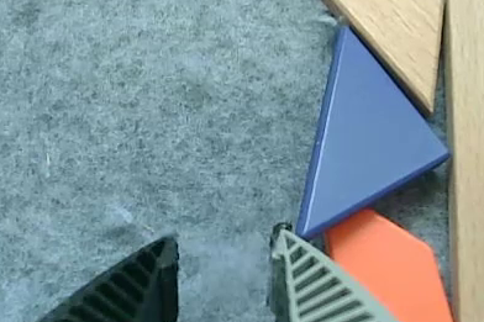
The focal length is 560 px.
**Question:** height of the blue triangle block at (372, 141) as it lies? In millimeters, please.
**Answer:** 18

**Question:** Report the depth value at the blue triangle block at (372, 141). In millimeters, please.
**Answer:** 143

